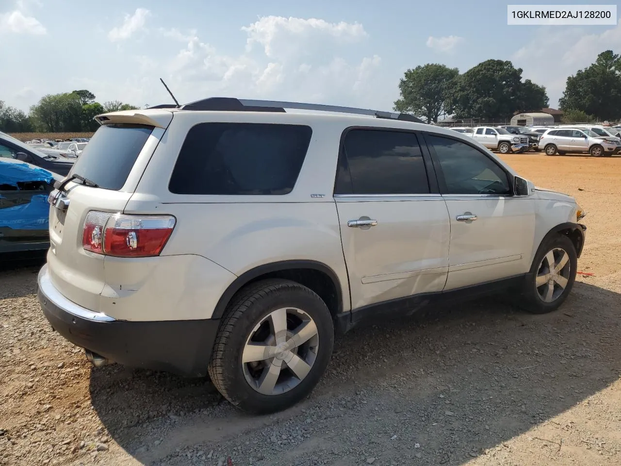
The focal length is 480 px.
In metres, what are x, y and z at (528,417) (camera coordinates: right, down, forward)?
(1.35, 1.15, 2.98)

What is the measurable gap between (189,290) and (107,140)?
1.23 m

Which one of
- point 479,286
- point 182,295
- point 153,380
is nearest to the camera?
point 182,295

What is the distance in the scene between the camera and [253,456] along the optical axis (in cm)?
261

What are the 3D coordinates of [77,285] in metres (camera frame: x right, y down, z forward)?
(-1.31, 0.29, 2.69)

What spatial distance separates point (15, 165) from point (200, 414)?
4.33 meters

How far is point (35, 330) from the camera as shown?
4148 millimetres

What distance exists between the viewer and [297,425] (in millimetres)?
2889

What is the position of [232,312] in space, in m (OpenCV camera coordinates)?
(-0.44, 0.45, 2.71)

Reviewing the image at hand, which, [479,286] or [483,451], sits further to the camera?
[479,286]

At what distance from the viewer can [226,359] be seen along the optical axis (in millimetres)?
2697

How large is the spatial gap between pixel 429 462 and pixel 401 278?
127 centimetres

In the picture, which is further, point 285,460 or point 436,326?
point 436,326

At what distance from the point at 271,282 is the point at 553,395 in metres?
2.06

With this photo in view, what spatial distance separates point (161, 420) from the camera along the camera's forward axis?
2922mm

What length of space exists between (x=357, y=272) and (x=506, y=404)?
129 centimetres

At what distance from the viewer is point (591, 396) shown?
3229mm

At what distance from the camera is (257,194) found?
2820 mm

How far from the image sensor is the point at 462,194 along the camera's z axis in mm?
3842

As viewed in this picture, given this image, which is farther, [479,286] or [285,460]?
[479,286]

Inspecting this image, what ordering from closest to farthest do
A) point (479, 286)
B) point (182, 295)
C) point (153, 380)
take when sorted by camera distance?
point (182, 295)
point (153, 380)
point (479, 286)

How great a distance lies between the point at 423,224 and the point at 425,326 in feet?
4.19

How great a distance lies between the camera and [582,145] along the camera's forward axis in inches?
1076
